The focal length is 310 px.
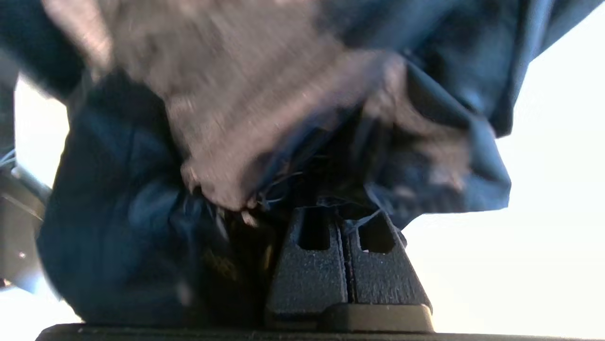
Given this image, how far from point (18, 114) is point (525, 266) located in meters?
0.46

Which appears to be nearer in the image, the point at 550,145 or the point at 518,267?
the point at 550,145

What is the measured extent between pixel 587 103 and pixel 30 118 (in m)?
0.42

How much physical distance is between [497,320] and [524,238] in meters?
0.10

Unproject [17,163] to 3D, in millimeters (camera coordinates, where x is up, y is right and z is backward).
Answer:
(7, -264, -281)

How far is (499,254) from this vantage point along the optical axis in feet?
0.90

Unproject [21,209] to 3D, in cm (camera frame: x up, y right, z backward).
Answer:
(-3.5, -25.9, -28.0)

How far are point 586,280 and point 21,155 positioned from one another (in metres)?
0.50

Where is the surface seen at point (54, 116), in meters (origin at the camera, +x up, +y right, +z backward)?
(0.043, -0.196, -0.240)

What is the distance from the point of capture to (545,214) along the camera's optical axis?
0.25 m

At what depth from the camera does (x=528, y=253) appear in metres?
0.26

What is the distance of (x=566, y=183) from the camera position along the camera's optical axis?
0.760ft

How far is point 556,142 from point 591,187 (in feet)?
0.15

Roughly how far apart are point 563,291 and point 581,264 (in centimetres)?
3.0

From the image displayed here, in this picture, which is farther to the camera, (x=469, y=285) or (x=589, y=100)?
(x=469, y=285)

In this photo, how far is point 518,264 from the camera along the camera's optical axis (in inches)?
10.68

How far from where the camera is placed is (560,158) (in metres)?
0.23

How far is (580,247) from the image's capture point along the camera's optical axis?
0.25 m

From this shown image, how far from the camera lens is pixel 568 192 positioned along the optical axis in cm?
23.4

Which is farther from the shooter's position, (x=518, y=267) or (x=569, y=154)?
(x=518, y=267)

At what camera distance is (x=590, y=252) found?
24.5 centimetres
